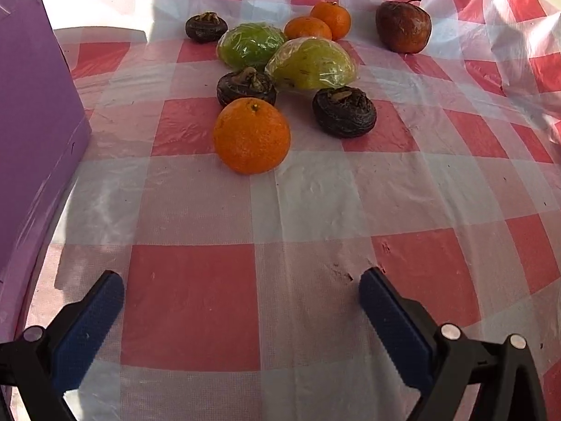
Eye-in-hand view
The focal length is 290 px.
- Looking at the orange at <252, 139>, how wide is it?
A) 7 cm
B) 27 cm
C) 14 cm
D) 4 cm
- D) 4 cm
- How far is the green fruit at <249, 45> from me, looking through this camera?
A) 9 cm
B) 39 cm
C) 19 cm
D) 5 cm
- C) 19 cm
- Checking: how far is the orange at <252, 139> from my camera right now?
A) 7 cm
B) 13 cm
- B) 13 cm
- dist the green fruit at <249, 45> to the orange at <252, 139>?
A) 5 cm
B) 11 cm
- B) 11 cm
